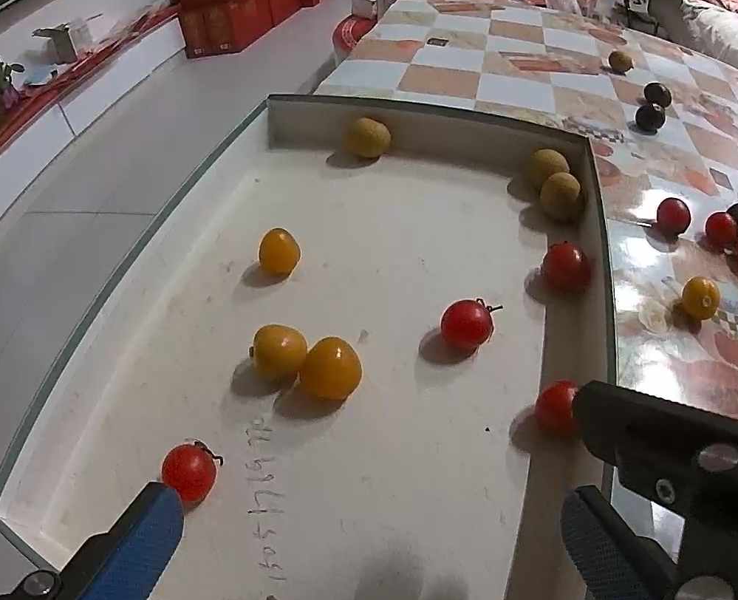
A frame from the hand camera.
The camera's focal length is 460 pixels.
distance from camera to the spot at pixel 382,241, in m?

0.226

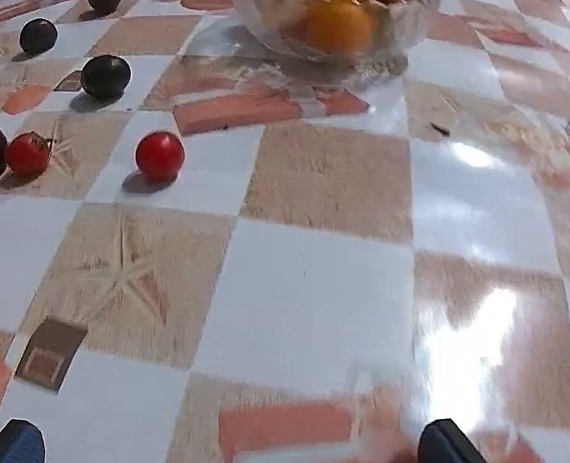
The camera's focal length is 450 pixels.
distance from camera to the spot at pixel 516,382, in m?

0.127

